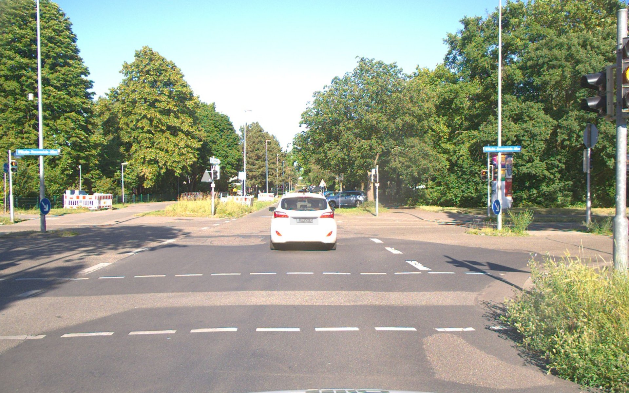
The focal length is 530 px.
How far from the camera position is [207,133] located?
7897cm

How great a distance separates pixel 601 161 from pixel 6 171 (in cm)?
4145

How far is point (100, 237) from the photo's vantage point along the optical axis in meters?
18.4

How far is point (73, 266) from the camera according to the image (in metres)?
11.2

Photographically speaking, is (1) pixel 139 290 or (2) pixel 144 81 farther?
(2) pixel 144 81

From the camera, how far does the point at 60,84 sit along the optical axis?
151 ft

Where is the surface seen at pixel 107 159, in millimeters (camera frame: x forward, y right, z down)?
(56415, -22601, -3432)

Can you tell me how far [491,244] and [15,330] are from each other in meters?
13.6

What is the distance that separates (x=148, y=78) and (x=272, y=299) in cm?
6205

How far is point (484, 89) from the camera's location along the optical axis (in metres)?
45.2

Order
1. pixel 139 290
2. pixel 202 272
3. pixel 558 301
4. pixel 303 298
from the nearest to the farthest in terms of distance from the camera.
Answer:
pixel 558 301 < pixel 303 298 < pixel 139 290 < pixel 202 272

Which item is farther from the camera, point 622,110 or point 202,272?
point 202,272

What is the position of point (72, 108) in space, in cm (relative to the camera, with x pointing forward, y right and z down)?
(4672, -2184, -718)

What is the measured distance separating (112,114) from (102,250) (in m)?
54.4

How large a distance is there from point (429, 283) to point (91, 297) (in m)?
5.54

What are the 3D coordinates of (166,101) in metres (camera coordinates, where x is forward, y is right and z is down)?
(64.01, -18.56, -10.62)

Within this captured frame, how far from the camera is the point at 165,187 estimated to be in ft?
228

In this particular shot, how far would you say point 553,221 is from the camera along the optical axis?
104 ft

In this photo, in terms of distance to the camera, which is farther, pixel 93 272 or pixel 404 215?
pixel 404 215

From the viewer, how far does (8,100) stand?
146 feet

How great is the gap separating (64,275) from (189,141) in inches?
2233

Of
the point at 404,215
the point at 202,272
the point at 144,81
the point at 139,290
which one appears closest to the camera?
the point at 139,290

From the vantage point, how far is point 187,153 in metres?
64.1
